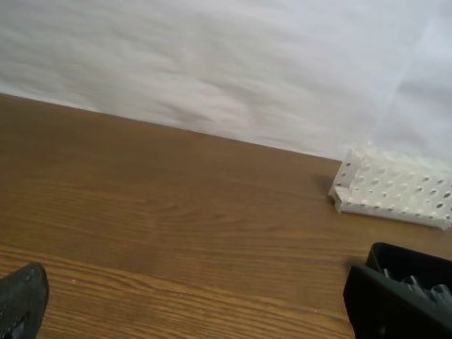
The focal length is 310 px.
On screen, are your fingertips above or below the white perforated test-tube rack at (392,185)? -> Below.
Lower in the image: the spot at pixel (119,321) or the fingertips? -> The spot at pixel (119,321).
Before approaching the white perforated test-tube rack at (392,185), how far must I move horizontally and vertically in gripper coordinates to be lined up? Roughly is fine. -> Right: 27 cm; down: 14 cm.
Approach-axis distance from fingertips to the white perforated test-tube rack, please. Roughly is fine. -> 33 cm.
